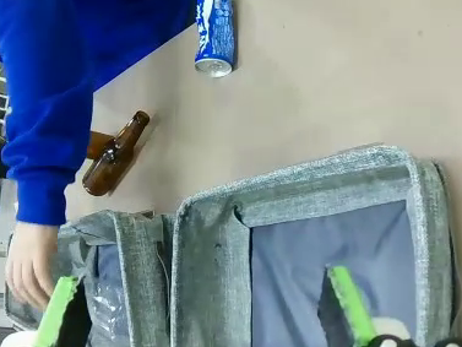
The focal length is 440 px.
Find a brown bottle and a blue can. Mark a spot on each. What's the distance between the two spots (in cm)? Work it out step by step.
Brown bottle: at (103, 175), depth ≈ 78.8 cm
Blue can: at (215, 59), depth ≈ 58.0 cm
Offset in the image plane ≈ 25.4 cm
Depth offset = 78.8 - 58.0 = 20.8 cm
Distance = √(offset in the image plane² + depth offset²) = √(25.4² + 20.8²) = 32.8 cm
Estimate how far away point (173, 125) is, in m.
0.69
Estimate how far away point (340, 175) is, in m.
0.37
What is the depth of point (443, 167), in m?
0.35
